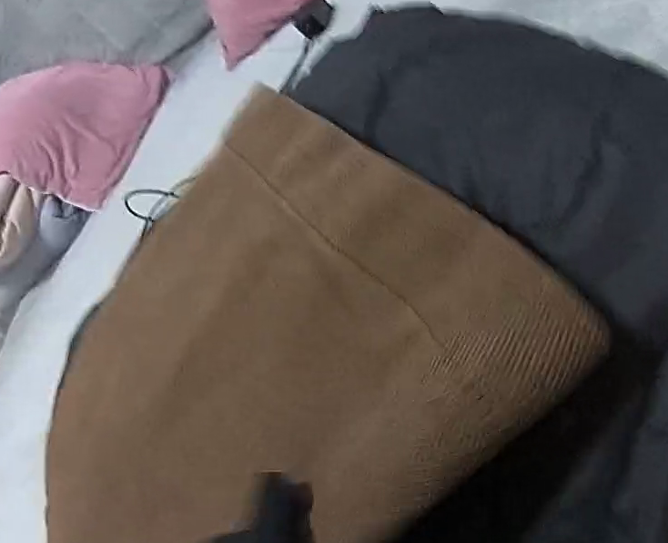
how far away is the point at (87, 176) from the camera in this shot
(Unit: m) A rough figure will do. 1.2 m.
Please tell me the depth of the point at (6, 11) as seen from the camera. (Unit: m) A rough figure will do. 1.3 m.
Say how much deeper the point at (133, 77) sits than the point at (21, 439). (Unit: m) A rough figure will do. 0.4 m.
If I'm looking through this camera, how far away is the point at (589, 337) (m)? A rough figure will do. 0.1 m.
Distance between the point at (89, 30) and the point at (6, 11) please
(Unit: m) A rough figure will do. 0.3 m.
